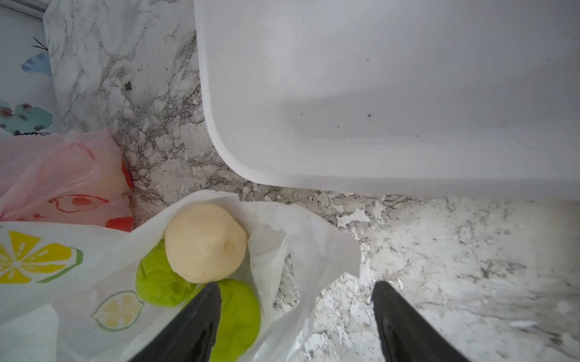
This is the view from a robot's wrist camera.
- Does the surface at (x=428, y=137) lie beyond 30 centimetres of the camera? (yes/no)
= no
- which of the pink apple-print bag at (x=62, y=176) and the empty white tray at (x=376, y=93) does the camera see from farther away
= pink apple-print bag
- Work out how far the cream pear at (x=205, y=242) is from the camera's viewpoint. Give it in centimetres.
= 16.5
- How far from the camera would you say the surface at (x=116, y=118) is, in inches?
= 13.4
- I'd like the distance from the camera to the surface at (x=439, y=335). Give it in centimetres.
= 6.4
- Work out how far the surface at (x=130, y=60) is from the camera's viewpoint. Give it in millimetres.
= 303
